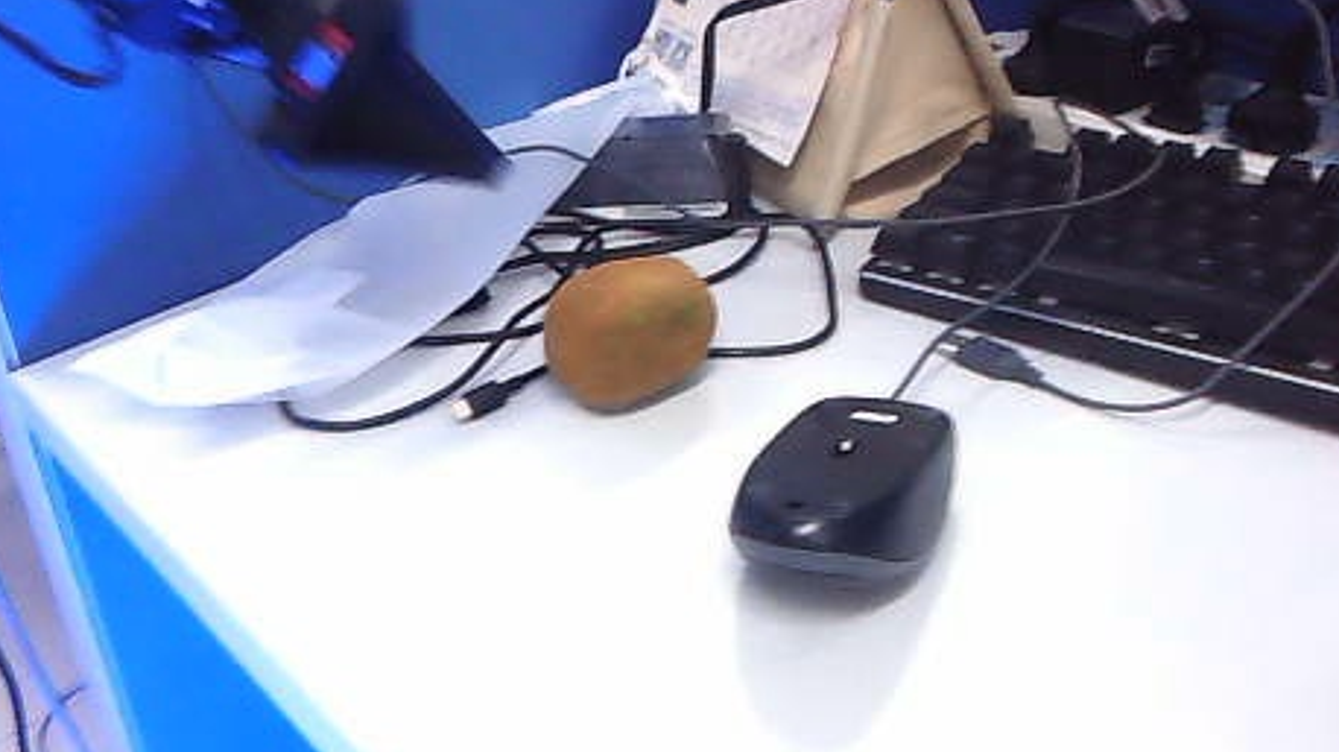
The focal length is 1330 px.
**Question:** Cropping slivers off the image's upper edge, which object is lost sooner, the black mouse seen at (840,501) or the kiwi?
**Answer:** the kiwi

**Question:** Which of the kiwi or the black mouse would a wiper moving upward from the image's bottom border reach sooner?
**Answer:** the black mouse

**Question:** Which way, leftward or rightward in the camera's view, must the black mouse be slid to knock into the kiwi?
**Answer:** leftward

**Question:** Suppose the picture is shown in a mirror. Does the black keyboard seen at (1170,273) then appear on the left?
**Answer:** yes

**Question:** After img = np.flipud(img), which side of the black mouse is the kiwi on, left or right?
**Answer:** left

